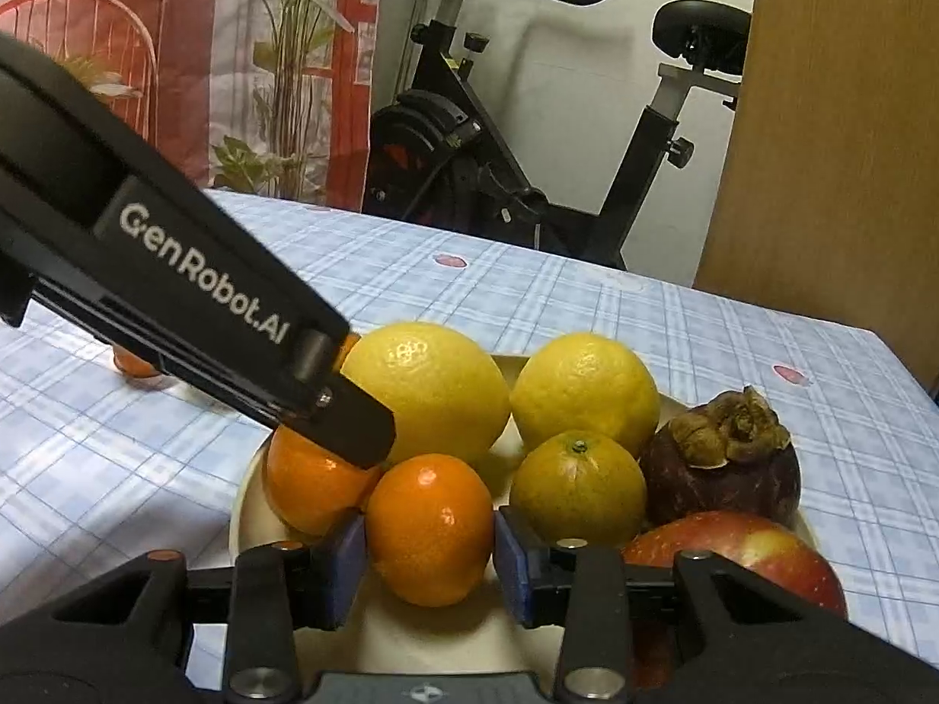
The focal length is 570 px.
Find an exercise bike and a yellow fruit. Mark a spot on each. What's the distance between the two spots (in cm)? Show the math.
Exercise bike: at (440, 167), depth ≈ 116.3 cm
Yellow fruit: at (584, 380), depth ≈ 18.7 cm
Gap across the image ≈ 45.3 cm
Depth gap = 116.3 - 18.7 = 97.6 cm
Total distance = √(gap across the image² + depth gap²) = √(45.3² + 97.6²) = 107.6 cm
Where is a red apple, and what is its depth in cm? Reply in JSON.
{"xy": [766, 548], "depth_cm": 10.4}
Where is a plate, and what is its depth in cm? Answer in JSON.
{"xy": [385, 635], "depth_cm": 14.7}
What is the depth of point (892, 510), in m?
0.209
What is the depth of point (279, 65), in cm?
97.5
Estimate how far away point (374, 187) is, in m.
1.340
